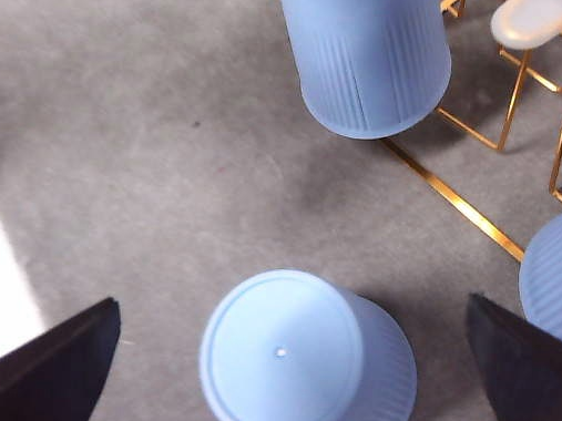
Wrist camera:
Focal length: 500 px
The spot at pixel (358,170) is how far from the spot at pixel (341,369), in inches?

They're about 6.4 inches apart.

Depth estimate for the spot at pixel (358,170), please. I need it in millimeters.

It's about 303 millimeters away.

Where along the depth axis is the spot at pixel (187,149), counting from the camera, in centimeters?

Roughly 34.2 centimeters.

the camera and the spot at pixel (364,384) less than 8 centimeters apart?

no

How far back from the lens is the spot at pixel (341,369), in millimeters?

I'd say 161 millimeters.

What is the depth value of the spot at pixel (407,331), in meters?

Depth: 0.262 meters.

